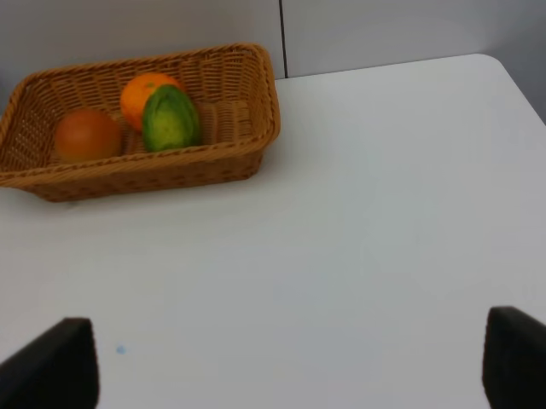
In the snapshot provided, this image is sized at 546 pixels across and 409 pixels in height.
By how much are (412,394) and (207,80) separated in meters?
0.434

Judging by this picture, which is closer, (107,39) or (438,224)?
(438,224)

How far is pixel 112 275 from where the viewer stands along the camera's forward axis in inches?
19.07

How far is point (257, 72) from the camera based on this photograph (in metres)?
0.609

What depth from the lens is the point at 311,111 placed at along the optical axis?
63.3cm

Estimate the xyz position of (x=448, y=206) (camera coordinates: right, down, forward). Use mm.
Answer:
(171, -1, 501)

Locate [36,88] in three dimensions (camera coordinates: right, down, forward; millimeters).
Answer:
(-280, -141, 615)

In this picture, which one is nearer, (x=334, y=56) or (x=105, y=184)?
(x=105, y=184)

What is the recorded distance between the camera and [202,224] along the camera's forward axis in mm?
519

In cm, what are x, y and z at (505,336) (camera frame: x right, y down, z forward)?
(4.9, 2.7, 10.9)

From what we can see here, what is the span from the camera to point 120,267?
491 mm

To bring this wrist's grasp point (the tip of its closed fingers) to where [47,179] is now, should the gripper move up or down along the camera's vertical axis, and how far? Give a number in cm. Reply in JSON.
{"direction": "up", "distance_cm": 5.7}

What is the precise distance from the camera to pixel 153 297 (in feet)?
1.515

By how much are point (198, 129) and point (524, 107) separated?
37.1 cm

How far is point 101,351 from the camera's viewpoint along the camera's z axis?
0.430m

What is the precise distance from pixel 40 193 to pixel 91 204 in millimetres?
51

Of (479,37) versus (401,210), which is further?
(479,37)

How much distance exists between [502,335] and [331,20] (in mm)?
577

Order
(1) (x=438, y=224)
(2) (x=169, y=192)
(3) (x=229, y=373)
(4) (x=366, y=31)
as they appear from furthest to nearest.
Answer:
1. (4) (x=366, y=31)
2. (2) (x=169, y=192)
3. (1) (x=438, y=224)
4. (3) (x=229, y=373)

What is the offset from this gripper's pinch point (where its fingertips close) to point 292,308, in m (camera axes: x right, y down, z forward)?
(0.012, 0.056, 0.319)

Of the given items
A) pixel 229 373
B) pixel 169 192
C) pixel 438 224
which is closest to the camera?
pixel 229 373

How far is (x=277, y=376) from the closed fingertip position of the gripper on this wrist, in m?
0.296

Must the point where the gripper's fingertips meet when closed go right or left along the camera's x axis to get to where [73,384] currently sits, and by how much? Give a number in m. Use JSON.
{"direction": "left", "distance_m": 0.045}

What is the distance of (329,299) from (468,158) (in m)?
0.229

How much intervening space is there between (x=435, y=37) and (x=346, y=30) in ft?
0.377

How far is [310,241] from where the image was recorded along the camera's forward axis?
48.9 cm

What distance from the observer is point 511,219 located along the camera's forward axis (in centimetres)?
48.2
